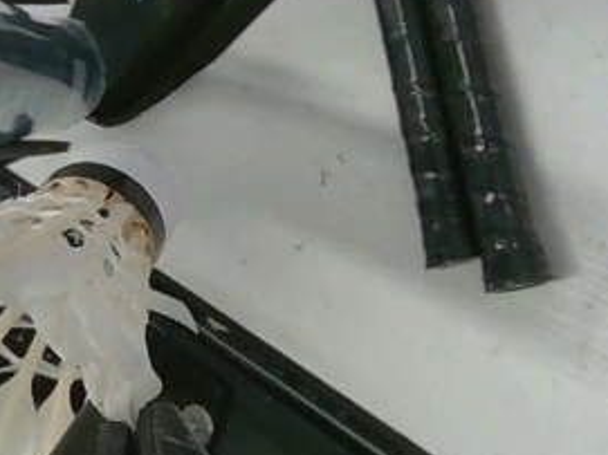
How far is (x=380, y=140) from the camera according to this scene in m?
0.531

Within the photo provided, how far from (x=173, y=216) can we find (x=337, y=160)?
0.145 meters

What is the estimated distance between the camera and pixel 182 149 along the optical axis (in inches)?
25.31

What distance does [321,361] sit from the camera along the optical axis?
1.844ft

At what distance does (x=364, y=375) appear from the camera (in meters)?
0.540

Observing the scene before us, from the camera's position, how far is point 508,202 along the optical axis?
459 millimetres

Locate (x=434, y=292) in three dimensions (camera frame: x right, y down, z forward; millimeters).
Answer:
(64, 34, 509)

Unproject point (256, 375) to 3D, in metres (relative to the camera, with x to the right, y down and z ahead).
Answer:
(-0.031, 0.092, 0.601)

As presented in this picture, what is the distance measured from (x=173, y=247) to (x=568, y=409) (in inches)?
11.35

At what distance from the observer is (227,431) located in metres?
0.616

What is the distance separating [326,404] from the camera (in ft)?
1.842

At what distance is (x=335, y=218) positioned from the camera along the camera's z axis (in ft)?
1.816

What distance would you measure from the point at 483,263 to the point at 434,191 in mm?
42

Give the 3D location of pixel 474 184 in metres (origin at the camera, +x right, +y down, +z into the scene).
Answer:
(0.076, -0.019, 0.466)

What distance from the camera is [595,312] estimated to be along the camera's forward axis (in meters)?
0.452
